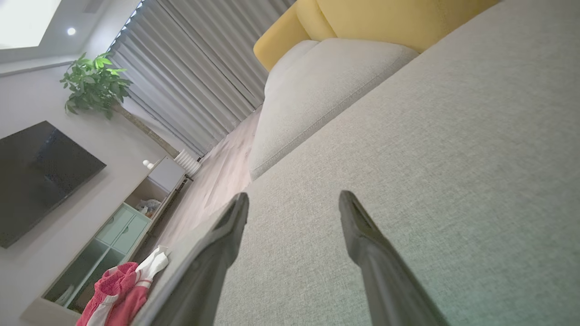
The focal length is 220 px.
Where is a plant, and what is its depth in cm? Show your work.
Position in the image: (93, 83)
Edge pixels: (73, 113), (112, 64)
Apparent size = sqrt((112 - 73)^2 + (113 - 64)^2) = 63 px
Physical size: about 77.8 cm
Depth = focal length * physical size / apparent size = 220 * 77.8 / 63 = 271.7 cm
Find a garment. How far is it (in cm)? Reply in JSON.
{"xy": [122, 289], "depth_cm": 41.5}
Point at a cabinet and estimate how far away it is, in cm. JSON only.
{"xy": [113, 231], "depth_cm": 192.8}
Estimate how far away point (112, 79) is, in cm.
266.2
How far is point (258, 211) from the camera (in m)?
0.347
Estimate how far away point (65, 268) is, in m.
1.552
